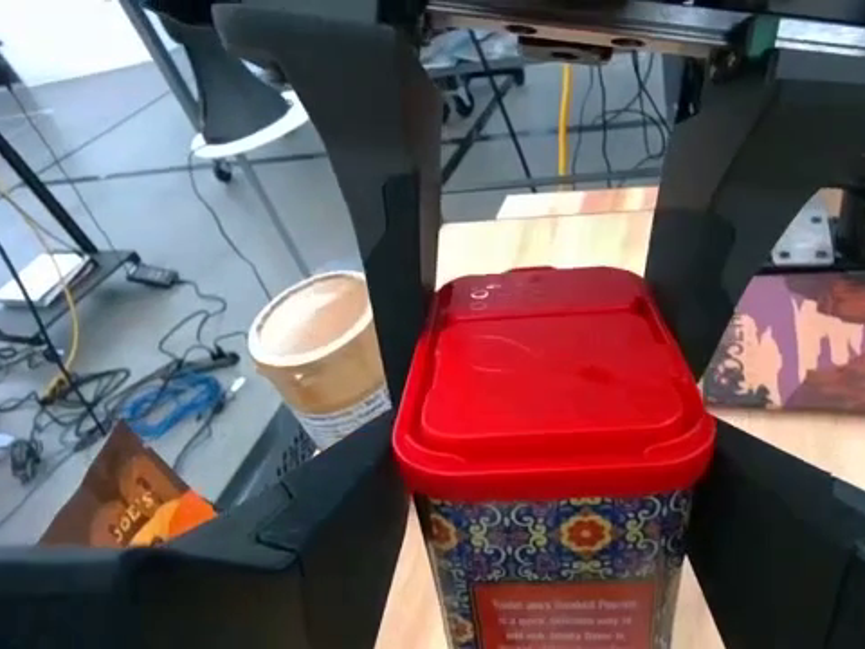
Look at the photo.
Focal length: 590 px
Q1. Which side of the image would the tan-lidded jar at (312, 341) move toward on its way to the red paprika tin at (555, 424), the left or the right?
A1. right

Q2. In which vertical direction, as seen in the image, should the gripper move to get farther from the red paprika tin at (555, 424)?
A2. down

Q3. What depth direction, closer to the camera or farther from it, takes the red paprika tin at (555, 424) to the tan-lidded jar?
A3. farther

